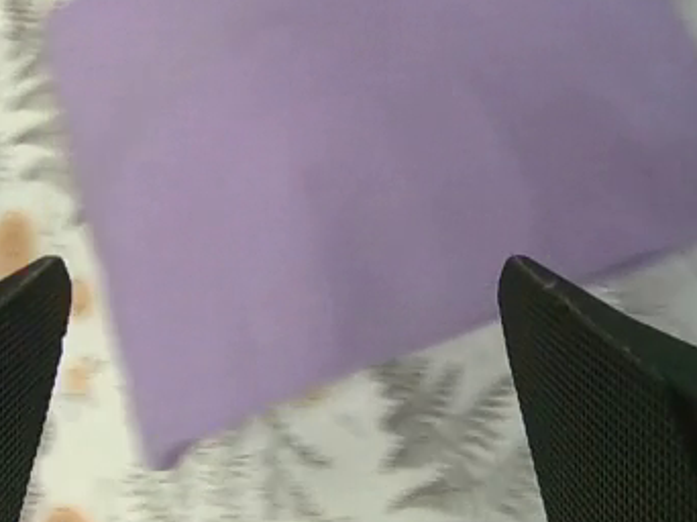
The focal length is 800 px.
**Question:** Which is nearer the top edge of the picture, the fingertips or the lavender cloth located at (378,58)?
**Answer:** The lavender cloth located at (378,58) is closer to the top edge than the fingertips.

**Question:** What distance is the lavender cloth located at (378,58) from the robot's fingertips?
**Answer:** Around 0.155 metres to the lavender cloth located at (378,58).

